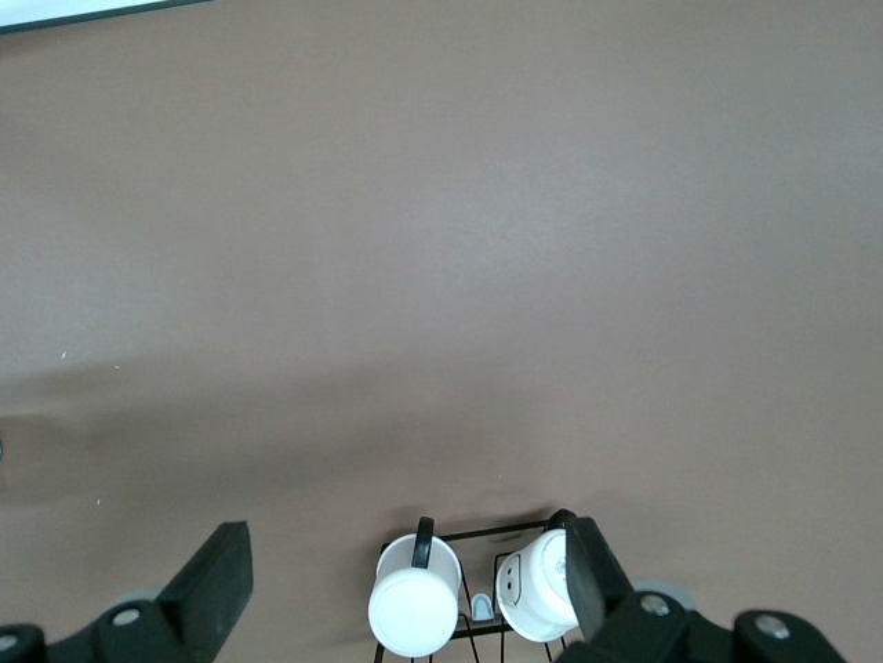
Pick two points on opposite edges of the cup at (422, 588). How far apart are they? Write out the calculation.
Actual size ≈ 8.2 cm
Endpoints: (374, 584), (458, 591)
Size in pixels = √((458 − 374)² + (591 − 584)²) = 84 px
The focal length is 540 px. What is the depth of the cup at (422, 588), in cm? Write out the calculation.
Depth = focal length × actual size ÷ size in pixels = 540 × 8.2 ÷ 84 = 52.7 cm
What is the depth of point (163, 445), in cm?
64.8
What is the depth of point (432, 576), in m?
0.509
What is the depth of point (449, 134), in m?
0.611
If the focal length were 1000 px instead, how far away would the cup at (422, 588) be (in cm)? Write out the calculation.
Depth = focal length × actual size ÷ size in pixels = 1000 × 8.2 ÷ 84 = 97.6 cm
